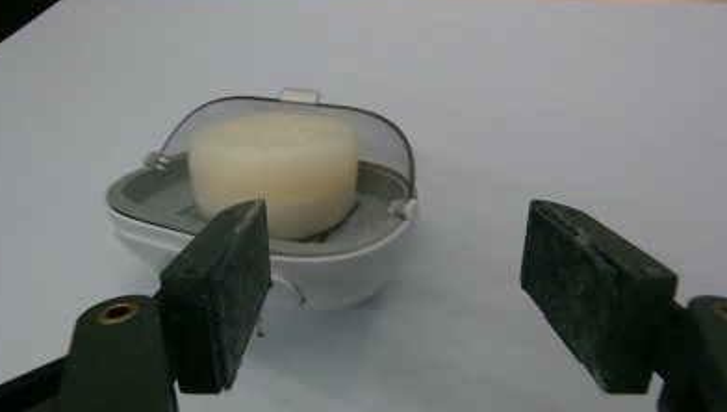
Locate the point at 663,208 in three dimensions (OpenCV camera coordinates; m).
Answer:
(0.135, 0.001, 0.180)

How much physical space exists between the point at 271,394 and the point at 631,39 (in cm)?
28.9

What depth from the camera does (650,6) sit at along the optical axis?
270mm

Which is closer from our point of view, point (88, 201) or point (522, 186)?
point (522, 186)

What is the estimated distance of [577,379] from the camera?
14.6cm

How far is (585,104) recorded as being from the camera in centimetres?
22.7

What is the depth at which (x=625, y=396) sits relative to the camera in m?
0.14

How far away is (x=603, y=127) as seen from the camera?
21.4 centimetres

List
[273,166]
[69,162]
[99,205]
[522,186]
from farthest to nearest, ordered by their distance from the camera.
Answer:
[69,162] > [99,205] > [522,186] > [273,166]

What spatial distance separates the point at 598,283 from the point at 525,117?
17.7cm

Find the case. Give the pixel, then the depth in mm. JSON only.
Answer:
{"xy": [344, 277], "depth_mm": 136}

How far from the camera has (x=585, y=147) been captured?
20.9 centimetres

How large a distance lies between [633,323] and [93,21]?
1.835 feet

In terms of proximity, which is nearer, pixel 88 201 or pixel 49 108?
pixel 88 201

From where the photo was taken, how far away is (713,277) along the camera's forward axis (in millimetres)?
158

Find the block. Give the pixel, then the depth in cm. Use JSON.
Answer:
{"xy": [275, 169], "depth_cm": 14.2}

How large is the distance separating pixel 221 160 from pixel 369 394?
10.5 centimetres

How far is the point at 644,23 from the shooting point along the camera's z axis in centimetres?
26.0

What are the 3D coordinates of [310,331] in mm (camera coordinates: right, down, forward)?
(-23, 55, 176)
